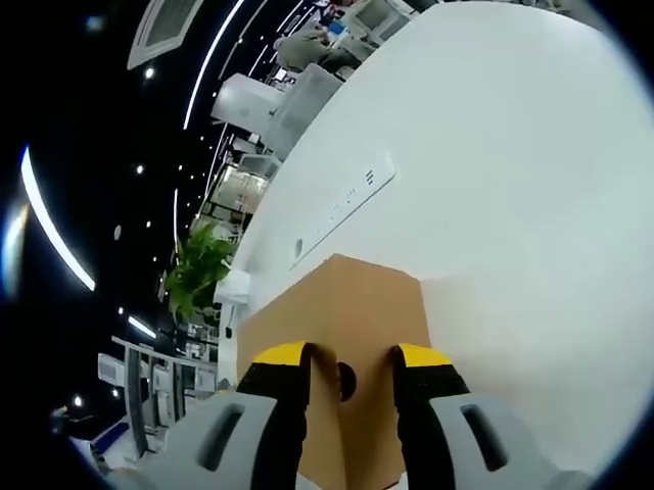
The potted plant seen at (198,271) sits 0.599 metres from the camera.
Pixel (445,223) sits 0.176 metres from the camera.
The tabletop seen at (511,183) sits 0.127 metres from the camera.
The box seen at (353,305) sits 0.116 metres from the camera.
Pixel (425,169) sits 0.212 metres from the camera.
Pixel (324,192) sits 0.415 metres from the camera.
